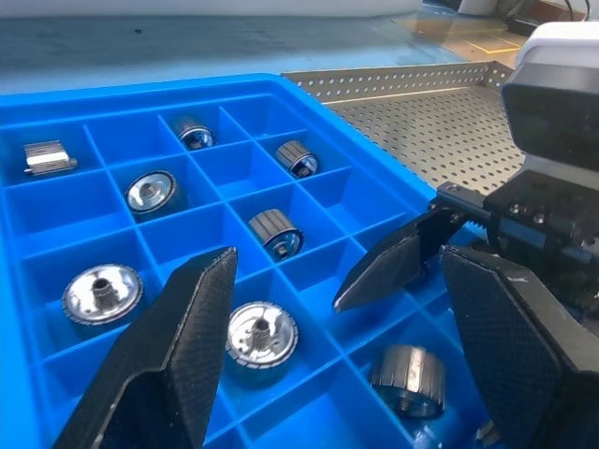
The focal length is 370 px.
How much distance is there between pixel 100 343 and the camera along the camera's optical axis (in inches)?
5.72

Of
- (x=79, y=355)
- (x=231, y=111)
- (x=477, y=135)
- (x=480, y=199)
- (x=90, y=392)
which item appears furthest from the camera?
(x=477, y=135)

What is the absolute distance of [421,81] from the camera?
50.9cm

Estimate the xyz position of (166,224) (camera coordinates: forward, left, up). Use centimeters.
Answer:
(19.9, 7.4, 0.1)

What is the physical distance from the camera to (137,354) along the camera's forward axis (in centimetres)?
6.1

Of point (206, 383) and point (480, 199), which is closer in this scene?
point (206, 383)

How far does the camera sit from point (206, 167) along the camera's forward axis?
0.255 metres

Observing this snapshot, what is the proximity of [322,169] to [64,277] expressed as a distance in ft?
0.603

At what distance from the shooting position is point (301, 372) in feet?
0.576

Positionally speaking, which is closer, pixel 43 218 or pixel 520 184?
pixel 520 184

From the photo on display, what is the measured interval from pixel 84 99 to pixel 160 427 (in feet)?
0.782

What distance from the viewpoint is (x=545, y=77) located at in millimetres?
123

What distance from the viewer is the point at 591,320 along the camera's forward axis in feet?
0.404

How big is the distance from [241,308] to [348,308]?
50 mm

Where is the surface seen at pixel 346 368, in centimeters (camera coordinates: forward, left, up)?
(15.2, -1.9, -6.0)

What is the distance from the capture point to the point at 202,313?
0.241 ft

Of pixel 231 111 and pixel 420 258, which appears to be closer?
pixel 420 258

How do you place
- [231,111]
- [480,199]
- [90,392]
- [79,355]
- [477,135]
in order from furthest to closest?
[477,135] > [231,111] > [480,199] > [79,355] > [90,392]

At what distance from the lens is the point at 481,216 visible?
0.516ft

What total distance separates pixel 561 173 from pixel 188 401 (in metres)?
0.164

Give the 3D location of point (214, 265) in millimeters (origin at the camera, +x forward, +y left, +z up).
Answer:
(86, 20, -9)

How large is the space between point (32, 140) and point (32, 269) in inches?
4.13

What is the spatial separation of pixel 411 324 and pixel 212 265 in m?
0.129
